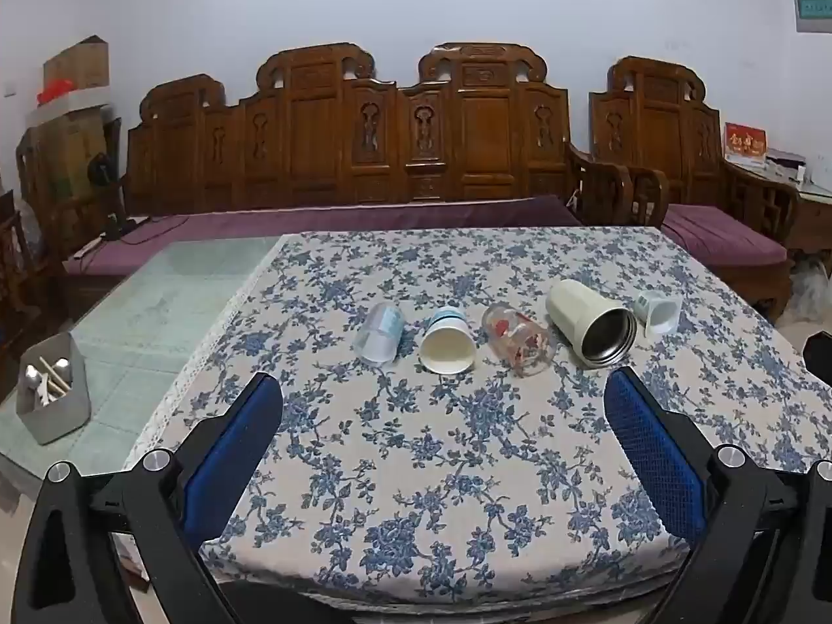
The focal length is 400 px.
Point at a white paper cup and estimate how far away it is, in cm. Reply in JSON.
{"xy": [446, 348], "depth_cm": 49.4}
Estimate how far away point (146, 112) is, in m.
1.474
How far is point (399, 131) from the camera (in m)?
1.539
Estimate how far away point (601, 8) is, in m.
1.391
